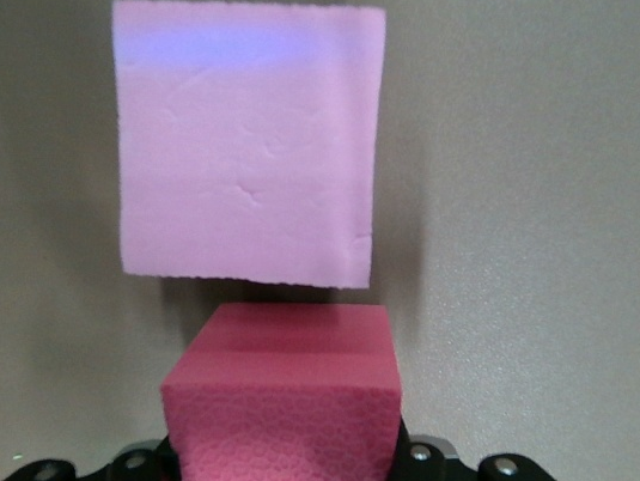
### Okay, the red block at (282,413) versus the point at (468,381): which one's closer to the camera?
red block at (282,413)

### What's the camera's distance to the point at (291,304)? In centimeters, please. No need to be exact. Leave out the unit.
17

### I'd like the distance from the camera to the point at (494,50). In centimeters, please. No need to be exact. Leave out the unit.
15

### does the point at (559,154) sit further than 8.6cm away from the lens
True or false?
True

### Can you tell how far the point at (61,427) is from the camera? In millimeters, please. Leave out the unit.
195

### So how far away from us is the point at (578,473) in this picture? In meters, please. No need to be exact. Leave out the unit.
0.18

